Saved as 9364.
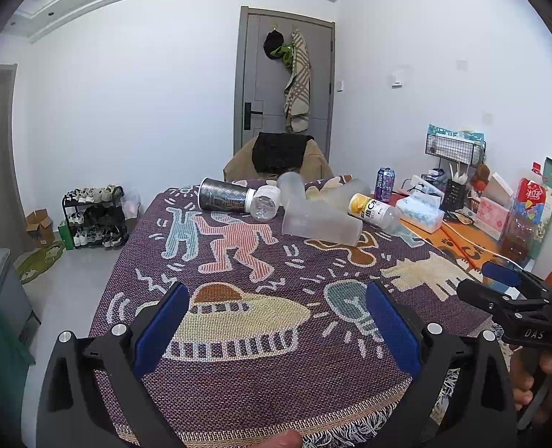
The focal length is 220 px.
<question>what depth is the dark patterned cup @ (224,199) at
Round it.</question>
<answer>about 0.54 m</answer>
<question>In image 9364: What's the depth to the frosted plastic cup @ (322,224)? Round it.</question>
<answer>about 0.43 m</answer>
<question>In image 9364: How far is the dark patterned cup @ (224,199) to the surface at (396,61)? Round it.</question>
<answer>about 1.39 m</answer>
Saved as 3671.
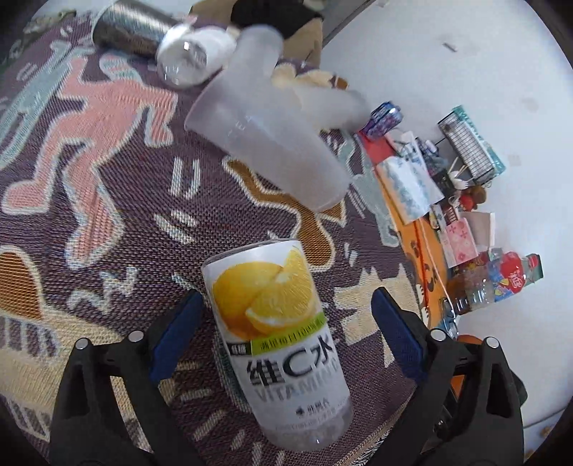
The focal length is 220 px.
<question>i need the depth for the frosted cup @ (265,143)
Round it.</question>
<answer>about 0.18 m</answer>
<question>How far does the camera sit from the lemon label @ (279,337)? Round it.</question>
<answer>about 0.09 m</answer>
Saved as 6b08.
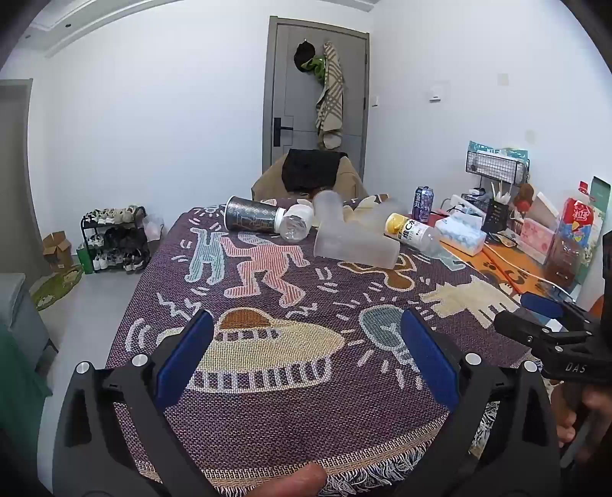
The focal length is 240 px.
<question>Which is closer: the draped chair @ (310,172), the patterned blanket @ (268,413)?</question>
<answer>the patterned blanket</answer>
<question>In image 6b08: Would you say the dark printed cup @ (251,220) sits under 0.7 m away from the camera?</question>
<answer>yes</answer>
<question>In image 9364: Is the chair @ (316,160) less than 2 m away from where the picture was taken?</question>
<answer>yes</answer>
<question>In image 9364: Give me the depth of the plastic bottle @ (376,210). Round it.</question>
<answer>about 0.50 m</answer>
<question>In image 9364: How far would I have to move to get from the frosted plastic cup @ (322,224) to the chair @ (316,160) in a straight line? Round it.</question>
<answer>about 0.72 m</answer>
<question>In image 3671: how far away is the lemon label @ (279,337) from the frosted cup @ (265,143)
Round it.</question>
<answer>about 0.15 m</answer>
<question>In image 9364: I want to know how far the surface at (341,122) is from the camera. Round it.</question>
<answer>about 1.74 m</answer>
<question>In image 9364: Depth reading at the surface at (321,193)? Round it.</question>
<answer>about 0.70 m</answer>
